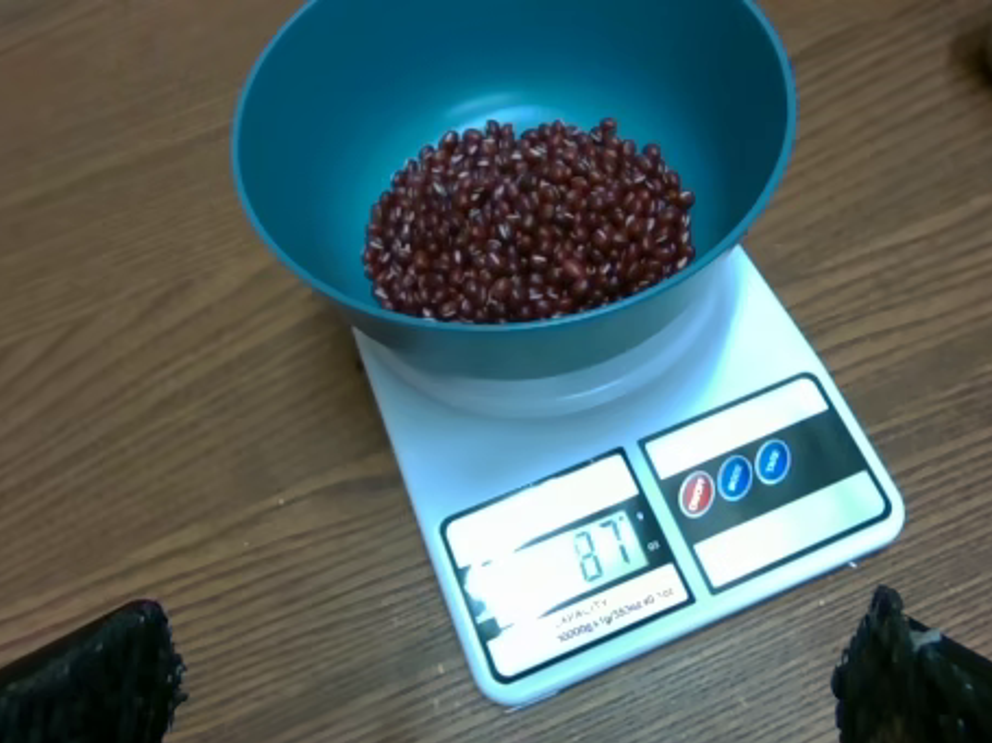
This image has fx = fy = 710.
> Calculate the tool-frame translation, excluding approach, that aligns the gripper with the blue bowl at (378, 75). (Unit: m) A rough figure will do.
Left by 0.05 meters, up by 0.06 meters
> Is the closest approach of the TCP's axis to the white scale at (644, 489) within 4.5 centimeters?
No
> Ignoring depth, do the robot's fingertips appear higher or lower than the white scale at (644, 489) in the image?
Lower
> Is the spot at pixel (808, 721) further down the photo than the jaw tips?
Yes
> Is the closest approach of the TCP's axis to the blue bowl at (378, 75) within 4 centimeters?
No
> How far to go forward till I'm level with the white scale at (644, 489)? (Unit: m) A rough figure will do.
0.13 meters
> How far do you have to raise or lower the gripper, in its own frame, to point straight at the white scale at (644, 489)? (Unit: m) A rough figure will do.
Down by 0.06 meters
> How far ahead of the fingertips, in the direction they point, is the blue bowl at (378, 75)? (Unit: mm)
218 millimeters
